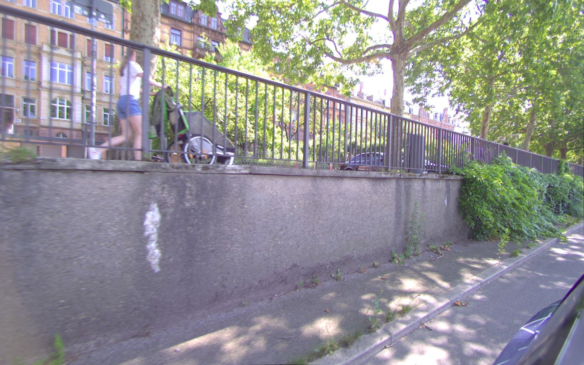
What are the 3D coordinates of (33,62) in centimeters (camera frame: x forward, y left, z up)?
(219, 185, 81)

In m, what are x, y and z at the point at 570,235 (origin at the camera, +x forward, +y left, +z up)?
(8.09, -7.57, -1.45)

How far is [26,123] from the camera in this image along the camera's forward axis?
7.19ft

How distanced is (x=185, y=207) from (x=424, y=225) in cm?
461

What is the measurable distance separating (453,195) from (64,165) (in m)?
6.89

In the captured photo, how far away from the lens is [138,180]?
2535 millimetres

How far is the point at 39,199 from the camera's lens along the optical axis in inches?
83.3

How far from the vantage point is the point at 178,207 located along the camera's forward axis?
2.76m

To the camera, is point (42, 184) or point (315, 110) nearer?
point (42, 184)

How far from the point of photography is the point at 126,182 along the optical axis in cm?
248

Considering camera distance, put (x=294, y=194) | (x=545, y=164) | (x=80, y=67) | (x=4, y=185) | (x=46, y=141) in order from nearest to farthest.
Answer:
1. (x=4, y=185)
2. (x=46, y=141)
3. (x=80, y=67)
4. (x=294, y=194)
5. (x=545, y=164)

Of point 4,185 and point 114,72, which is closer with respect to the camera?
point 4,185

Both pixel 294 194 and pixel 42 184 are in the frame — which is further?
pixel 294 194

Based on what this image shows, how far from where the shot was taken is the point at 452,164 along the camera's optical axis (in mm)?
7075

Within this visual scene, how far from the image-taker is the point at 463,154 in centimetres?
737

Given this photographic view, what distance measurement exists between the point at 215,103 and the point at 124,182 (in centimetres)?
122

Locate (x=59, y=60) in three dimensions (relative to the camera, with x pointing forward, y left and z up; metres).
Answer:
(2.26, 1.71, 0.86)

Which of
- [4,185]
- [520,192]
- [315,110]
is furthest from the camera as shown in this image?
[520,192]

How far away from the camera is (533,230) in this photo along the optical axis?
763cm

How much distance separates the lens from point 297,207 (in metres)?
3.68

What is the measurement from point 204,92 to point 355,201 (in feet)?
8.31

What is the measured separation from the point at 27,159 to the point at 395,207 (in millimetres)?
4736

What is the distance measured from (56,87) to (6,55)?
33 cm
